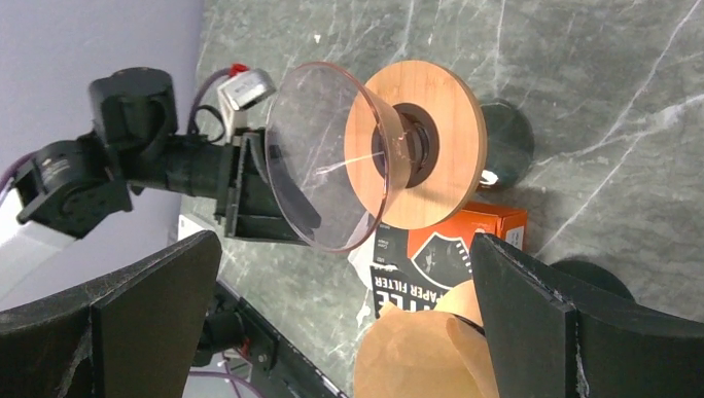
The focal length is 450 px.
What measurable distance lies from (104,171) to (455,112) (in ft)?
1.061

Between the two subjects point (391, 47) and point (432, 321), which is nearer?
point (432, 321)

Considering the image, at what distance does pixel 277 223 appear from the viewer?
43.9cm

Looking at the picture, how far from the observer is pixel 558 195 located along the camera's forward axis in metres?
0.383

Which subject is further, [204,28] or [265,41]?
[204,28]

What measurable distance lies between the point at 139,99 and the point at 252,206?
0.137 metres

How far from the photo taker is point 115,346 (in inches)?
3.53

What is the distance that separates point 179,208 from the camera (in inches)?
36.69

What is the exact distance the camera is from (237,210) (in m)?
0.425

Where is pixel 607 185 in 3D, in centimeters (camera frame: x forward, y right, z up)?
(35.5, 20.7, 1.1)

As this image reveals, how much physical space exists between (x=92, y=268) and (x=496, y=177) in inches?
30.75

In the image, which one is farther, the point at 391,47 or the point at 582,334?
the point at 391,47

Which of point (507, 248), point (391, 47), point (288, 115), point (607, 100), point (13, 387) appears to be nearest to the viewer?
point (13, 387)

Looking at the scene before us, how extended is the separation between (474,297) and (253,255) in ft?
1.646

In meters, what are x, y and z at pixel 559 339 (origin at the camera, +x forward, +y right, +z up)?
(0.084, 0.039, -0.027)

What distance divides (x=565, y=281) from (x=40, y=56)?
80.8 cm

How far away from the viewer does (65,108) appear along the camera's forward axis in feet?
2.363

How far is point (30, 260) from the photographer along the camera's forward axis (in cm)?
41.7

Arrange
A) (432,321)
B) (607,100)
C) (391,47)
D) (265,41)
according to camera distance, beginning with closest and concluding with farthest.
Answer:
1. (432,321)
2. (607,100)
3. (391,47)
4. (265,41)

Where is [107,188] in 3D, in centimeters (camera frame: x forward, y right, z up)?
(41.1, -22.3, 1.0)

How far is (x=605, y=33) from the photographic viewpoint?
0.346 meters

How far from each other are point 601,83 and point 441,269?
20.6cm

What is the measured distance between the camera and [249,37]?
69.2 cm
